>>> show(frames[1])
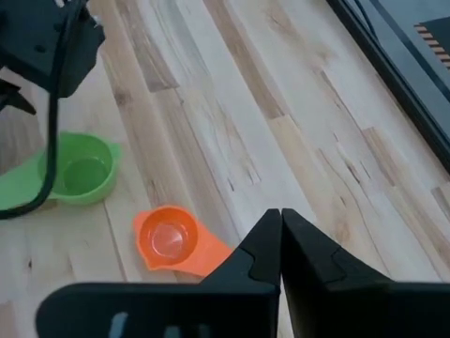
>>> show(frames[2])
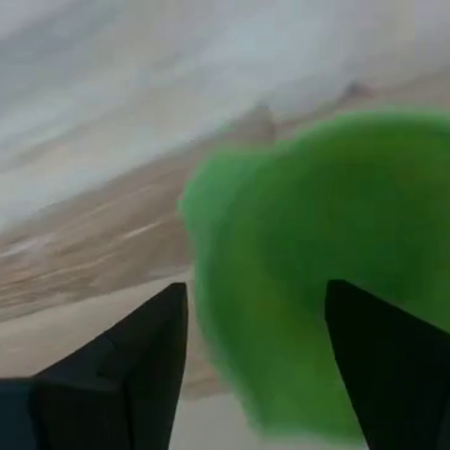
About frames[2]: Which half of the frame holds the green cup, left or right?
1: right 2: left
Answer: 1
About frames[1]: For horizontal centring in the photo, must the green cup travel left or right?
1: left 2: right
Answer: 2
